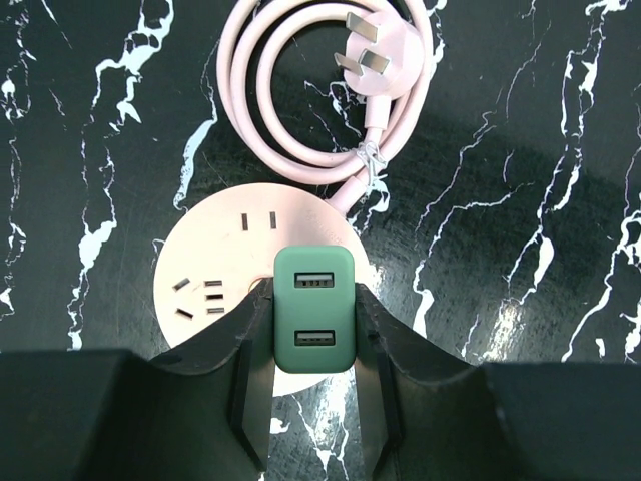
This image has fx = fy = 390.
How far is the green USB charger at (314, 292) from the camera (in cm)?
12.7
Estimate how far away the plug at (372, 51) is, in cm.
17.3
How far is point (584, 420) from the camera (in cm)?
3.1
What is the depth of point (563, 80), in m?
0.207
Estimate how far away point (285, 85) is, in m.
0.197
